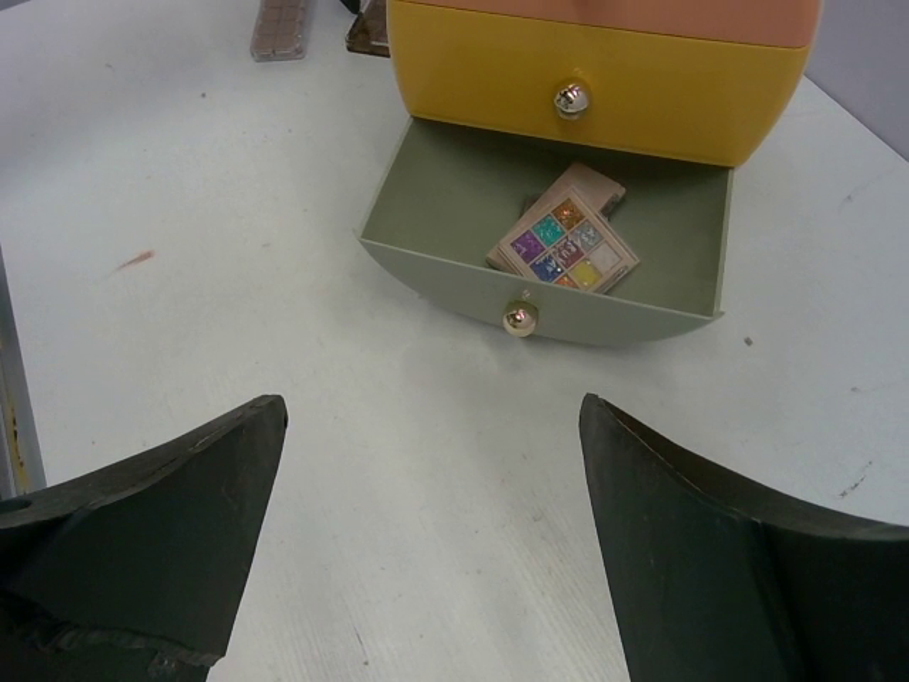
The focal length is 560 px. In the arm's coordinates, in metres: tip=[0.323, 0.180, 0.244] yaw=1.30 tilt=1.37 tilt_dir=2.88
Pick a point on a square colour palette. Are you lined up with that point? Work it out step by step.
Square colour palette: at (565, 245)
Spot straight below the gripper: (456, 540)
Error right in the image ≈ 0.074 m
Error up in the image ≈ 0.182 m
Image right, in the arm's axes = (cos(yaw), sin(yaw)) = (cos(1.30), sin(1.30)) = (0.267, 0.964)
Image up, in the arm's axes = (-sin(yaw), cos(yaw)) = (-0.964, 0.267)
Move = error right × image right + error up × image up = 0.074 × (0.267, 0.964) + 0.182 × (-0.964, 0.267) = (-0.156, 0.120) m
Target = tip + move = (0.323, 0.180) + (-0.156, 0.120) = (0.167, 0.300) m
Distance to move = √((-0.156)² + 0.120²) = 0.197 m
Lined up (within 0.02 m)? 0.197 ≥ 0.02, so no
